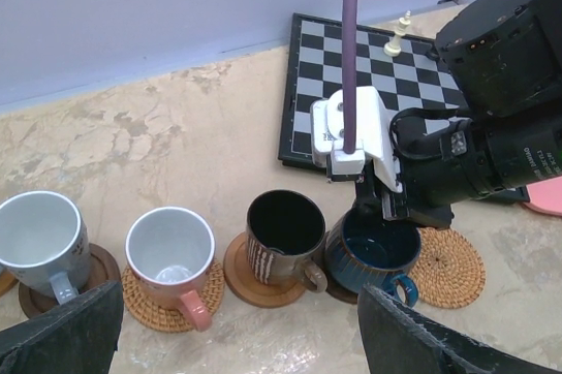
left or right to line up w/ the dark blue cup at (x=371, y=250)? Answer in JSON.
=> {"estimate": "right"}
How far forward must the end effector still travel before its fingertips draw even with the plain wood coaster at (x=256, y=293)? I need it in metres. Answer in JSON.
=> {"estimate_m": 0.134}
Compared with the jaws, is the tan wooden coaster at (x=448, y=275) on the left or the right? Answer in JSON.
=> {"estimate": "right"}
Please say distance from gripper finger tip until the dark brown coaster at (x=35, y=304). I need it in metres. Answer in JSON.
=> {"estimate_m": 0.293}
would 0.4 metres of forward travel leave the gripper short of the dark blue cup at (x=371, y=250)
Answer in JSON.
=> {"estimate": false}
